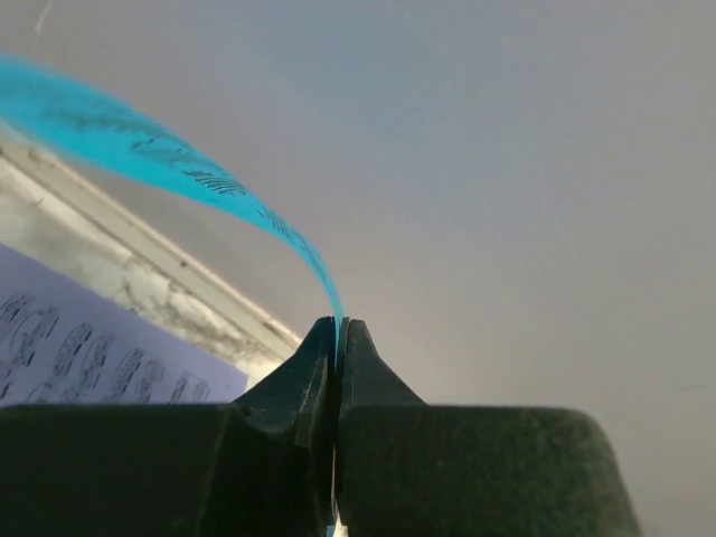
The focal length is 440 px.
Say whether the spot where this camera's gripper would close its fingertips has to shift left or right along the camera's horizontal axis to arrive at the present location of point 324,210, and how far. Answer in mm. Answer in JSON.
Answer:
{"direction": "left", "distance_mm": 26}

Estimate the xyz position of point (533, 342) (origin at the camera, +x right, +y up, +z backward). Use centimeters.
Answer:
(17.9, -7.2, -45.6)

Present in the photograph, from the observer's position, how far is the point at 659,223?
0.333 metres

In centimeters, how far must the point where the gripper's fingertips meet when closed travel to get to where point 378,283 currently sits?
29.6

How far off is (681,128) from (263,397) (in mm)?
328

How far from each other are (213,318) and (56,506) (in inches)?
17.28

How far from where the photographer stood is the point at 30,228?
0.352 metres

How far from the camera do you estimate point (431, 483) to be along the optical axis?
0.030 metres

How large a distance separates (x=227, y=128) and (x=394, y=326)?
262mm

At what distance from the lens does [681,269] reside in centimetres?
35.6

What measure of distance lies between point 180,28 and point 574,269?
1.195ft

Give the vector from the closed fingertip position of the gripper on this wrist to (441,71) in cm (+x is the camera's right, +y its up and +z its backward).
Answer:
(6.0, 15.6, -14.6)

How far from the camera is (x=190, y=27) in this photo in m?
0.307

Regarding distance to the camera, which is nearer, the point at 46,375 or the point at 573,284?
the point at 46,375

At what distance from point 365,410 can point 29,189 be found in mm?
441

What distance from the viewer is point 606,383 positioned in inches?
18.75

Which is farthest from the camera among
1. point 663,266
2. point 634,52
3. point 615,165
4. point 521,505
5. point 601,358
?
point 601,358

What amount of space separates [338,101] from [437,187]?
103mm

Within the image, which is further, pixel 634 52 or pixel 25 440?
pixel 634 52

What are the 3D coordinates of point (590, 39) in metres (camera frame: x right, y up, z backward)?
(0.139, 0.143, -0.265)

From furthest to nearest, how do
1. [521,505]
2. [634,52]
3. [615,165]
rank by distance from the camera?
[615,165] > [634,52] > [521,505]

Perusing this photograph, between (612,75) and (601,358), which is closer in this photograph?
(612,75)

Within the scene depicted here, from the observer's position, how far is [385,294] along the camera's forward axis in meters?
0.452

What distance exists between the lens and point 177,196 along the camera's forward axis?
1.352 ft

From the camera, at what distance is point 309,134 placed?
1.137 feet

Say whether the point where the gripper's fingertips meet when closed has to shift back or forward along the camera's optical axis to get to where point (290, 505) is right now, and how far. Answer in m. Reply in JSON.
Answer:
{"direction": "back", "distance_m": 0.090}

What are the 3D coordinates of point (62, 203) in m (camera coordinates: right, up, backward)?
(-0.264, 0.062, -0.381)
